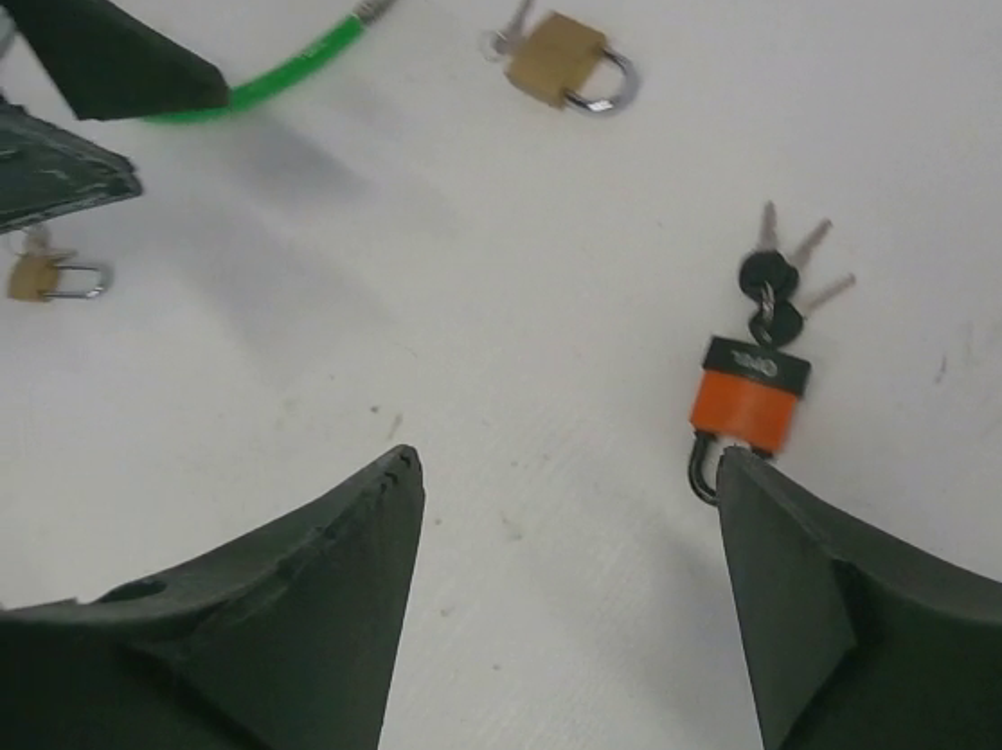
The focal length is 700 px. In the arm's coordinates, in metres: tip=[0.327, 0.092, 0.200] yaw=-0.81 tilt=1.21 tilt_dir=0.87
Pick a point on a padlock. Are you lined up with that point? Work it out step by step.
Padlock: pixel (752, 383)
Where the gripper would land if lowered vertically: (678, 539)
Error right in the image ≈ 0.038 m
Error up in the image ≈ 0.063 m
Image right, in the arm's axes = (cos(yaw), sin(yaw)) = (cos(-0.81), sin(-0.81)) = (0.689, -0.724)
Image up, in the arm's axes = (-sin(yaw), cos(yaw)) = (0.724, 0.689)
Move = error right × image right + error up × image up = 0.038 × (0.689, -0.724) + 0.063 × (0.724, 0.689) = (0.072, 0.016) m
New position = tip + move = (0.327, 0.092) + (0.072, 0.016) = (0.399, 0.108) m
Distance to move = √(0.072² + 0.016²) = 0.074 m
Lined up (within 0.02 m)? 0.074 ≥ 0.02, so no
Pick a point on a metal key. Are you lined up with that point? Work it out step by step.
Metal key: pixel (778, 328)
Where the gripper would land if lowered vertically: (678, 539)
Error right in the image ≈ 0.051 m
Error up in the image ≈ 0.094 m
Image right, in the arm's axes = (cos(yaw), sin(yaw)) = (cos(-0.81), sin(-0.81)) = (0.689, -0.724)
Image up, in the arm's axes = (-sin(yaw), cos(yaw)) = (0.724, 0.689)
Move = error right × image right + error up × image up = 0.051 × (0.689, -0.724) + 0.094 × (0.724, 0.689) = (0.103, 0.028) m
New position = tip + move = (0.327, 0.092) + (0.103, 0.028) = (0.430, 0.120) m
Distance to move = √(0.103² + 0.028²) = 0.107 m
Lined up (within 0.02 m)? 0.107 ≥ 0.02, so no
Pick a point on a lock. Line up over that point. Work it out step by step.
Lock: pixel (562, 51)
Where the gripper would land if lowered vertically: (678, 539)
Error right in the image ≈ -0.051 m
Error up in the image ≈ 0.264 m
Image right, in the arm's axes = (cos(yaw), sin(yaw)) = (cos(-0.81), sin(-0.81)) = (0.689, -0.724)
Image up, in the arm's axes = (-sin(yaw), cos(yaw)) = (0.724, 0.689)
Move = error right × image right + error up × image up = -0.051 × (0.689, -0.724) + 0.264 × (0.724, 0.689) = (0.156, 0.219) m
New position = tip + move = (0.327, 0.092) + (0.156, 0.219) = (0.483, 0.311) m
Distance to move = √(0.156² + 0.219²) = 0.269 m
Lined up before moving (within 0.02 m)? 0.269 ≥ 0.02, so no
